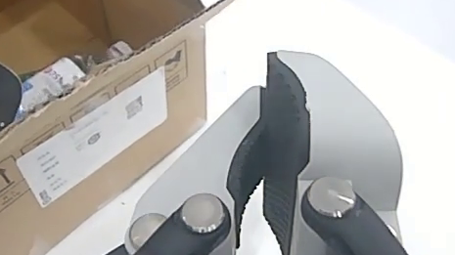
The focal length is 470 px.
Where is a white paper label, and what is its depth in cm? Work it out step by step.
Pixel: (121, 119)
Edge pixels: (29, 184), (166, 92)
Size in the image = √((166 - 29)² + (184 - 92)²) = 165 px
Actual size ≈ 12.0 cm
Depth = focal length · actual size / size in the image = 470 · 12.0 / 165 = 34.2 cm
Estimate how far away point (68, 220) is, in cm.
40.6
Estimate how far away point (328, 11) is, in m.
0.624
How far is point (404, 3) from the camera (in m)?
1.568
